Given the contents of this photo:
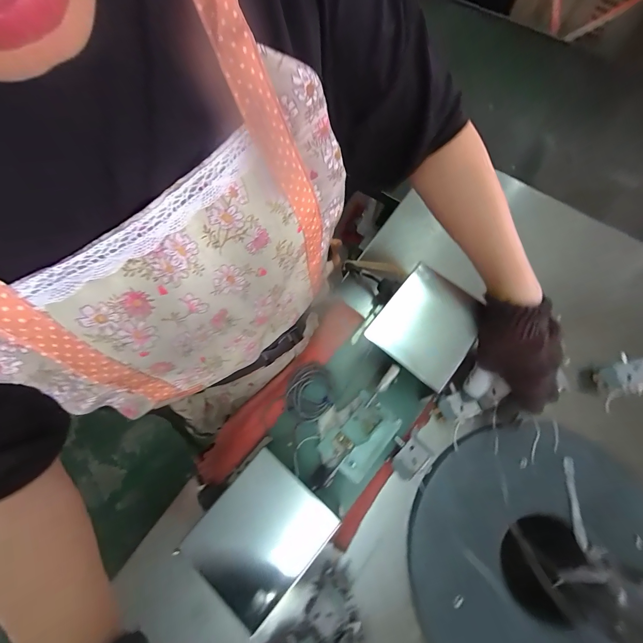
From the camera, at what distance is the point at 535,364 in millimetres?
323

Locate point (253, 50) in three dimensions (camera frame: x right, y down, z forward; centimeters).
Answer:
(-3.8, -15.0, 17.4)

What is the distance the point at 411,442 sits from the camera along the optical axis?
1.267 ft

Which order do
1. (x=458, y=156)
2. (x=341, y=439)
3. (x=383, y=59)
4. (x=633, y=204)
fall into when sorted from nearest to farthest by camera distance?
(x=383, y=59) < (x=458, y=156) < (x=341, y=439) < (x=633, y=204)

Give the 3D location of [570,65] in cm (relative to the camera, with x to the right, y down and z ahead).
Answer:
(62.1, -63.8, 78.3)

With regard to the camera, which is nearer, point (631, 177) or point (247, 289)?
point (247, 289)

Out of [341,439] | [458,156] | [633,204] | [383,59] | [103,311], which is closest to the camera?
[103,311]

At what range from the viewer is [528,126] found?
2.605 feet

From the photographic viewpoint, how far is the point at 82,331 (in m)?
0.192

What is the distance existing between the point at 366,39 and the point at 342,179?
95mm

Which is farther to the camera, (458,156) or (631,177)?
(631,177)

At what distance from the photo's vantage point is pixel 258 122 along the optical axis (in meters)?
0.193

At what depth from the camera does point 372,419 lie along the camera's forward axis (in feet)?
1.265

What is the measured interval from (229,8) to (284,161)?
0.077 metres

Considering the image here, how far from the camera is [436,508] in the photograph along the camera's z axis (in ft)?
1.304

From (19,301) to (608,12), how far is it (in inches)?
53.20

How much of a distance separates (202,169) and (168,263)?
0.202 feet

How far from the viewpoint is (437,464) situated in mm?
407

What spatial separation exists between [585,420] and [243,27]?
57.4 cm

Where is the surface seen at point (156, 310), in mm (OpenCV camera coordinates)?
(-111, -7, 211)

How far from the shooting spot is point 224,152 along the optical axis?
7.52 inches

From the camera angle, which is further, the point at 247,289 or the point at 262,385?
the point at 262,385

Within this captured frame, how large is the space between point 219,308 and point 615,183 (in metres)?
0.975
